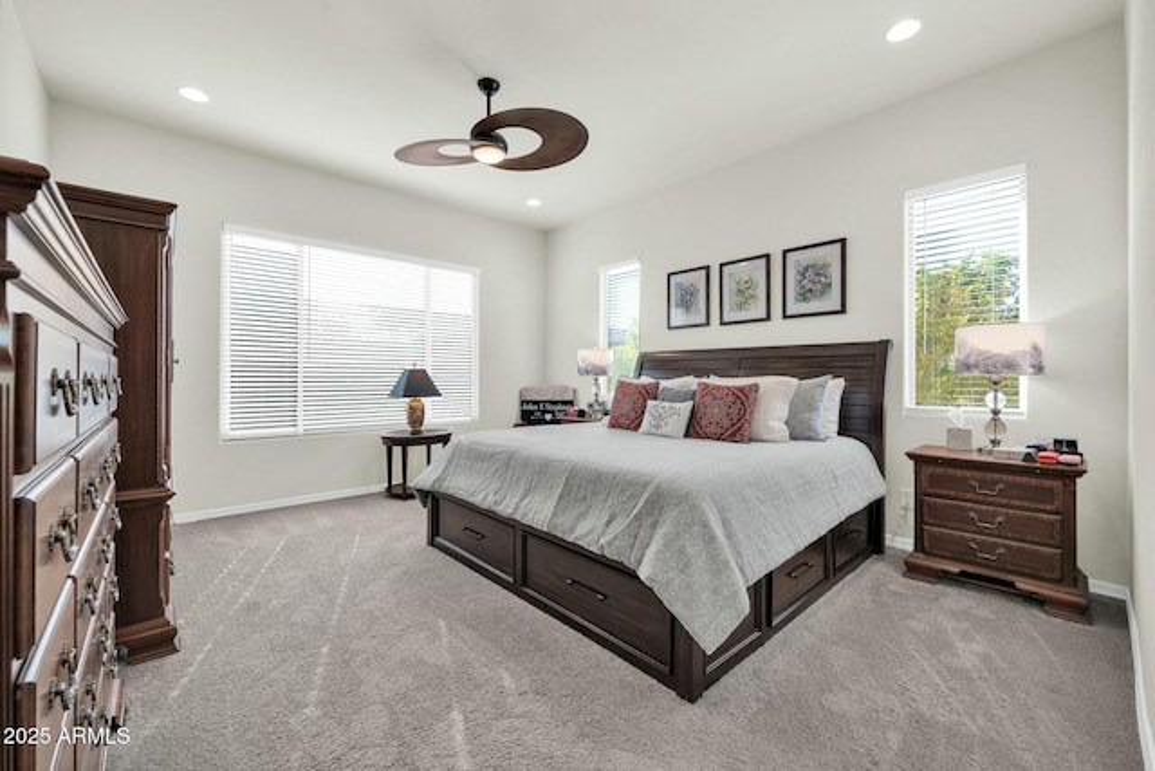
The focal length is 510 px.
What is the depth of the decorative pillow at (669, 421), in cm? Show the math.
Opposite edges: (642, 419), (690, 419)
Actual size ≈ 32.4 cm
Size in the image = 690 - 642 = 48 px
Depth = focal length × actual size / size in the image = 510 × 32.4 / 48 = 344.2 cm
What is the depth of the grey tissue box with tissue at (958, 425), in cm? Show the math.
Opposite edges: (958, 406), (958, 450)
Actual size ≈ 24.8 cm
Size in the image = 450 - 406 = 44 px
Depth = focal length × actual size / size in the image = 510 × 24.8 / 44 = 287.5 cm
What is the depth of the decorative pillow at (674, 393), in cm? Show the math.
Opposite edges: (657, 393), (695, 396)
Actual size ≈ 27.2 cm
Size in the image = √((695 - 657)² + (396 - 393)²) = 38 px
Depth = focal length × actual size / size in the image = 510 × 27.2 / 38 = 365.1 cm
